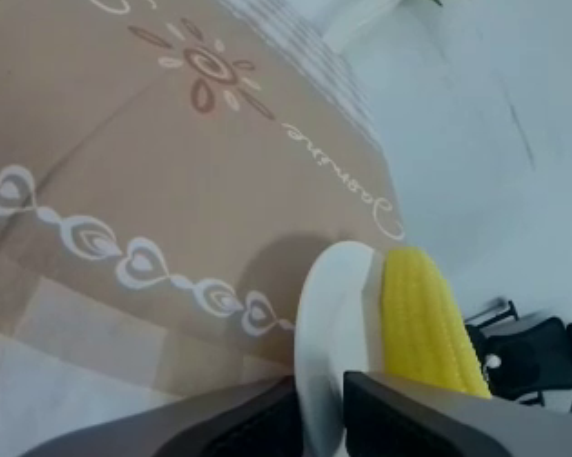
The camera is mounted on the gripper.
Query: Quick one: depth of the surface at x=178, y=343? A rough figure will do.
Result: That's 9cm.
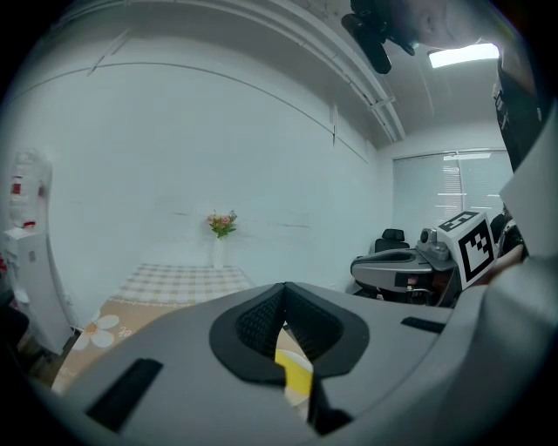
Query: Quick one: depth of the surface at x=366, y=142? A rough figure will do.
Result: That's 182cm.
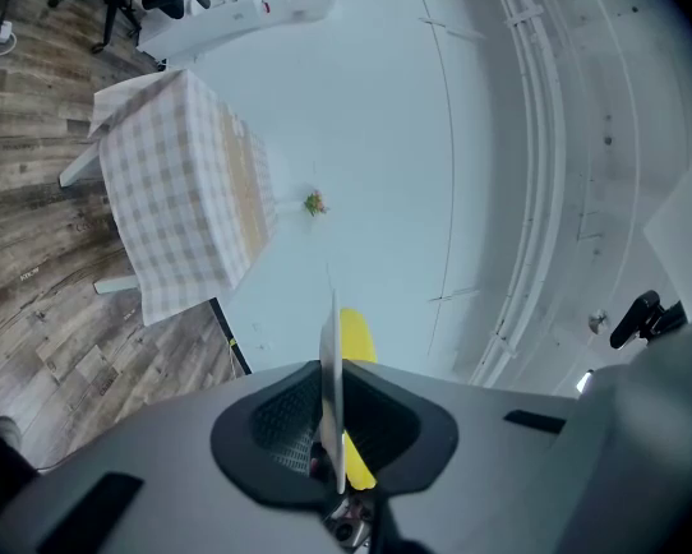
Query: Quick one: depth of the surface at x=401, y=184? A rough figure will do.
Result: That's 133cm.
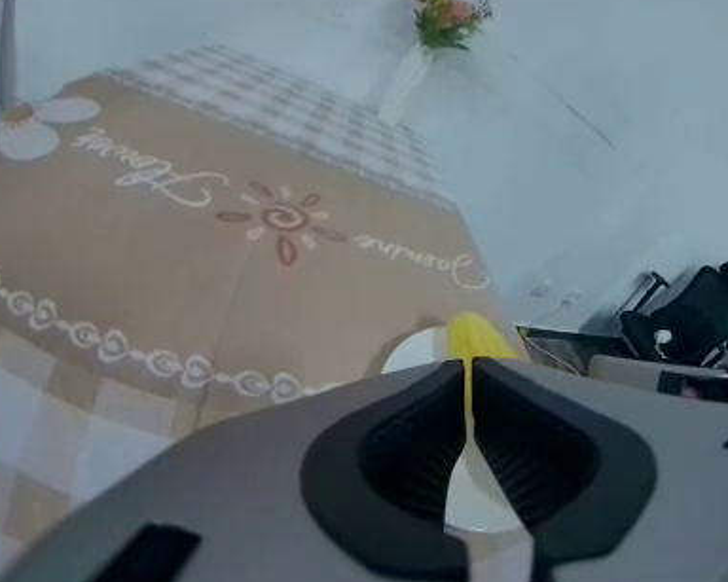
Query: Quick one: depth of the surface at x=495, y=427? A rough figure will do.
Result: That's 9cm.
